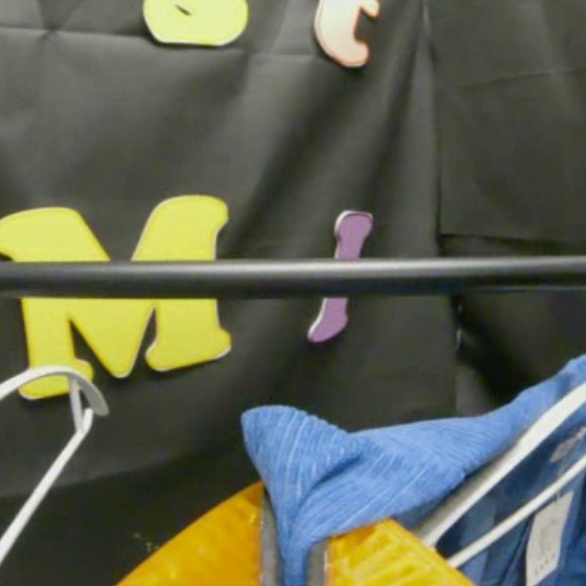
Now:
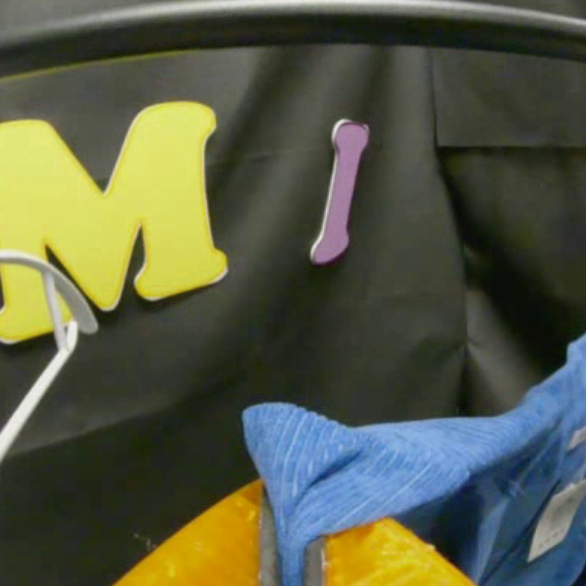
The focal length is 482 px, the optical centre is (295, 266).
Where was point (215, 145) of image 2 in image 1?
[226, 235]
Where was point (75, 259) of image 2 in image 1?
[94, 332]
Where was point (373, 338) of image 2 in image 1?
[363, 408]
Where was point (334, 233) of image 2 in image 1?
[332, 315]
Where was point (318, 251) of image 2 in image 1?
[316, 332]
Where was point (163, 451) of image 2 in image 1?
[160, 500]
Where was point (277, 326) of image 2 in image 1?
[273, 396]
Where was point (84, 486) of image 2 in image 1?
[86, 525]
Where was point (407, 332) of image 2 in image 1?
[396, 403]
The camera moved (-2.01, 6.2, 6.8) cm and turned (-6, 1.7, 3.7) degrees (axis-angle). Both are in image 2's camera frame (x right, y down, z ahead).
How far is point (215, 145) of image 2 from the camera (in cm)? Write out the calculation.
Same point in image 1: (226, 235)
Lens distortion: too large to triangulate
Depth by eye ≈ 60.9 cm
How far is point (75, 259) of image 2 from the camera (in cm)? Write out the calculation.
Same point in image 1: (94, 332)
Lens distortion: too large to triangulate
Depth by eye ≈ 51.3 cm
